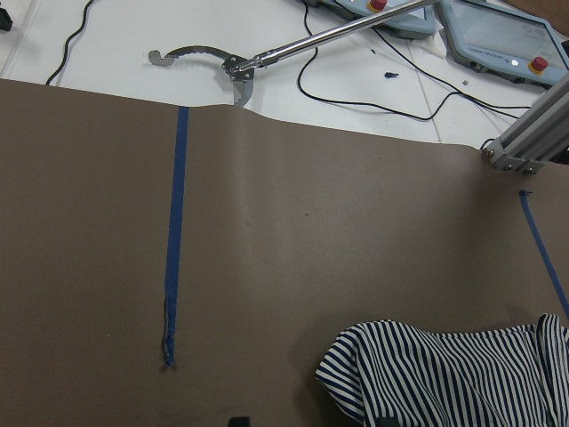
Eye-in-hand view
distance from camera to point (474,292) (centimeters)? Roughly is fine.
41 centimeters.
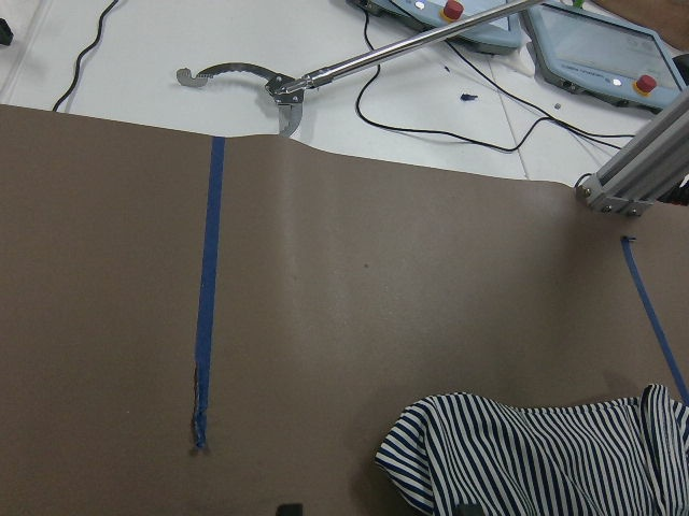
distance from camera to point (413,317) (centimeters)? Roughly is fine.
39 centimeters.
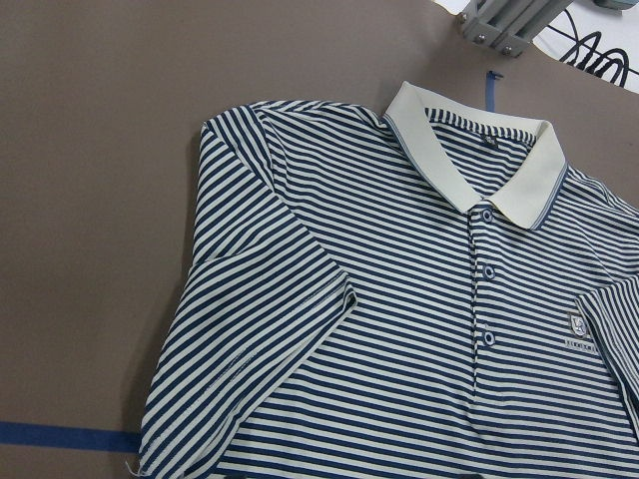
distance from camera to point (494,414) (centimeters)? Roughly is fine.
33 centimeters.
